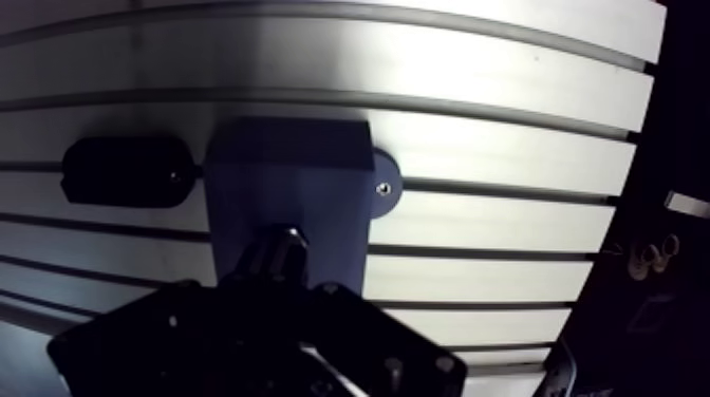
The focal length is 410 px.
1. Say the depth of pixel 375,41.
Close to 204 millimetres.
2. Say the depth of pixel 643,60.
Close to 205 millimetres.
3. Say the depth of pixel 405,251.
Close to 276 millimetres.
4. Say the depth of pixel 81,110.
Close to 220 millimetres.
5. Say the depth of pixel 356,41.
Close to 204 millimetres.
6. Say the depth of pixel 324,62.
Close to 210 millimetres.
